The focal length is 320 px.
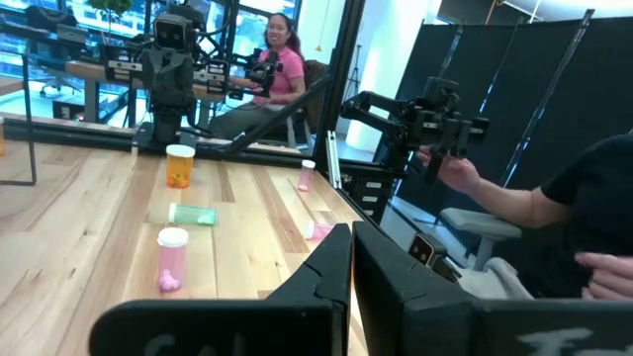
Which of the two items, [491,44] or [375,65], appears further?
[375,65]

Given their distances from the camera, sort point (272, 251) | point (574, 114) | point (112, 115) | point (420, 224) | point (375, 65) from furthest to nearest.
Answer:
1. point (375, 65)
2. point (420, 224)
3. point (112, 115)
4. point (574, 114)
5. point (272, 251)

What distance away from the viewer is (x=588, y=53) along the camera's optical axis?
1.924 m

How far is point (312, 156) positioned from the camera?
832 mm

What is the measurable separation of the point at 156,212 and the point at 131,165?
7.48 inches

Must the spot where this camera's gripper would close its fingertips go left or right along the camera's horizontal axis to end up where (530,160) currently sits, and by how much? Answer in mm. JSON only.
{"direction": "right", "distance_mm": 1441}

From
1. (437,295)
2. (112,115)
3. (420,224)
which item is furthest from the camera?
(420,224)

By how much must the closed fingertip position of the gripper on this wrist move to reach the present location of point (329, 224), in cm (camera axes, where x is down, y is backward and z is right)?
(5.7, -44.6, 0.7)

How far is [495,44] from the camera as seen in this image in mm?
2526

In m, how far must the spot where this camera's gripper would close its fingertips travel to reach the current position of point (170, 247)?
0.255

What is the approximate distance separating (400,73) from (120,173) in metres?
3.558

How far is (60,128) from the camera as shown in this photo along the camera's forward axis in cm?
64.2

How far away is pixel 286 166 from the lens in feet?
2.633

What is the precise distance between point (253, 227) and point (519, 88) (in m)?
2.495

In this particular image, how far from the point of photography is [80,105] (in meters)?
2.233

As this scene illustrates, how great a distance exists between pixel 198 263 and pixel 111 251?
97 mm

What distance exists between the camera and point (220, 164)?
714 millimetres

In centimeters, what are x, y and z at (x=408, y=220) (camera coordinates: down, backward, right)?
(36.6, -300.5, 83.6)

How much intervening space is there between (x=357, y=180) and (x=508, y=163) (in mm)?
1929

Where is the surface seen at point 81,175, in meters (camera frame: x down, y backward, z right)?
(-0.009, -0.516, -0.388)

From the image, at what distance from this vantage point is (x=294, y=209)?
58.4 centimetres

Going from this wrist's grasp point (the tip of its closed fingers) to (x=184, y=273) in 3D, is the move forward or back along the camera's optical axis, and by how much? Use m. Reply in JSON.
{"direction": "forward", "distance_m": 0.249}

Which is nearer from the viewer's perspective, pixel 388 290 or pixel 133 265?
pixel 388 290

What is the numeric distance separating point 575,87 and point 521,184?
0.680 m

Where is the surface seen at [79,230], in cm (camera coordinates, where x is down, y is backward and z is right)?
(6.1, -38.6, -29.3)

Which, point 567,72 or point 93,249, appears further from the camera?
point 567,72

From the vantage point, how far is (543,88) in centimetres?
213.6
